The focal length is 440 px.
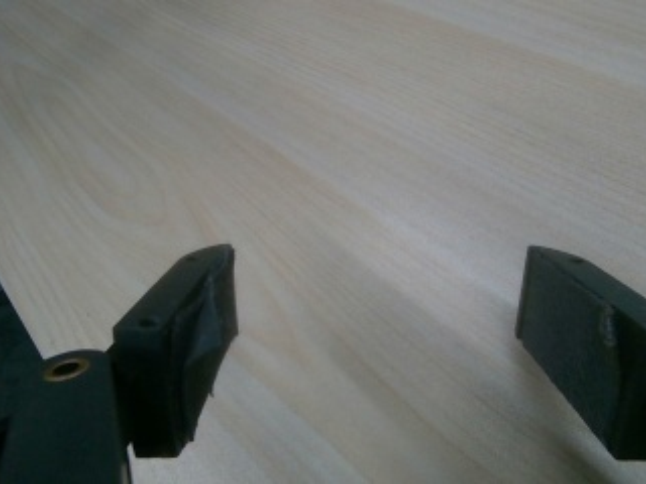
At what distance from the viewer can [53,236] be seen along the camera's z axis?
0.189 meters

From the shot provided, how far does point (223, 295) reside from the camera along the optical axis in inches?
3.61

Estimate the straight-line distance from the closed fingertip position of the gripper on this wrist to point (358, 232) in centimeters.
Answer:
3.3

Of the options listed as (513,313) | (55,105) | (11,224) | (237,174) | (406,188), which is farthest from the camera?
(55,105)

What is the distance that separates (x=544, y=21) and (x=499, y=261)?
0.095m

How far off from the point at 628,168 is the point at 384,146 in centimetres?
7.5

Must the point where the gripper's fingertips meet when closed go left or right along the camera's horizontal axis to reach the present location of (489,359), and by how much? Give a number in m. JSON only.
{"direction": "right", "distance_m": 0.032}

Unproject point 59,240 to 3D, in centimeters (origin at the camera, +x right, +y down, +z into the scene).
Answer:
(-11.0, 0.0, 18.6)

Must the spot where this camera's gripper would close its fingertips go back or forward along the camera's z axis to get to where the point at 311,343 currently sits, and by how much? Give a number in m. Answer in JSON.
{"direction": "forward", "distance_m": 0.021}

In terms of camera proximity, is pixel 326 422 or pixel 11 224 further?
pixel 11 224

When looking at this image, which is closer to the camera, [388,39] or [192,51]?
[388,39]

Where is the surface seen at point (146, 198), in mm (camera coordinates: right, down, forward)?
(-72, -18, 180)

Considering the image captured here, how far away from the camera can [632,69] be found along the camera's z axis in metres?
0.137

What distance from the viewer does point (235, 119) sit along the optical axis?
0.184 meters

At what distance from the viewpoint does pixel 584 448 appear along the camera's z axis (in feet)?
0.332

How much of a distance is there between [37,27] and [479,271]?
30.1 cm

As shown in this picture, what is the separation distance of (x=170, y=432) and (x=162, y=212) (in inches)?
4.71

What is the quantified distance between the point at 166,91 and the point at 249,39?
0.046 metres

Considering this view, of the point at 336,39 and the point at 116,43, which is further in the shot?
the point at 116,43

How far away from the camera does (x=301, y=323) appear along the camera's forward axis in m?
0.137

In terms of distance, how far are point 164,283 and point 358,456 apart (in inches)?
2.85

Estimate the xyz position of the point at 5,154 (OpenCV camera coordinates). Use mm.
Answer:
(-161, -45, 226)

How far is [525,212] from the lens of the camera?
0.129 metres

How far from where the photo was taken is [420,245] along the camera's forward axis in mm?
135

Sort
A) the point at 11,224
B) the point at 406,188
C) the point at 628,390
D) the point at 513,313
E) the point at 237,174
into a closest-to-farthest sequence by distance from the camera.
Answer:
the point at 628,390 → the point at 513,313 → the point at 406,188 → the point at 237,174 → the point at 11,224

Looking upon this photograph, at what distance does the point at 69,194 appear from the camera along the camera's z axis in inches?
7.74

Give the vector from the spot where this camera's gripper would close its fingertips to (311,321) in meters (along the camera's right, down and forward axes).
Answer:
(-0.016, 0.018, 0.024)
